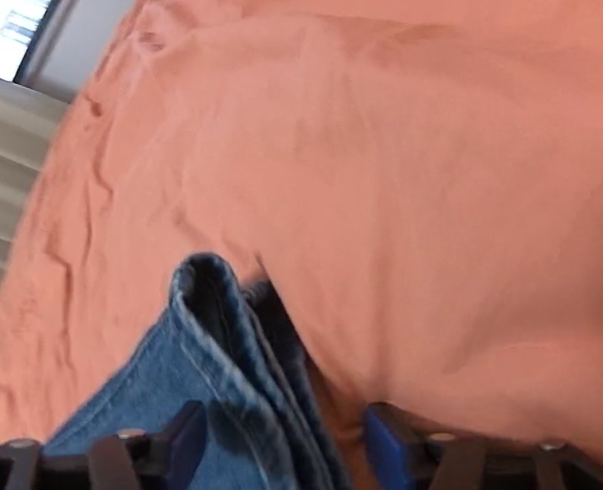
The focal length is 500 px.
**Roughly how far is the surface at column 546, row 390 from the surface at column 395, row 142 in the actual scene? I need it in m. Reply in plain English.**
Approximately 0.089 metres.

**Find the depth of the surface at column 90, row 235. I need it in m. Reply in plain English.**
I'd estimate 0.412 metres.

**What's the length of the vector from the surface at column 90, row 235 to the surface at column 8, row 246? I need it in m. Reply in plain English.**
roughly 1.487 metres

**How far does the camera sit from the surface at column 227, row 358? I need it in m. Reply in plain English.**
0.149 metres.

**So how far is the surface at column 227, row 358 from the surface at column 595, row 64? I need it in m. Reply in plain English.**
I'd say 0.132 metres.

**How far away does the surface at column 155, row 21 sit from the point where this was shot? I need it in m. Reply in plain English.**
0.493 metres.

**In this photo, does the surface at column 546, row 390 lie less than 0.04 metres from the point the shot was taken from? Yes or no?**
no

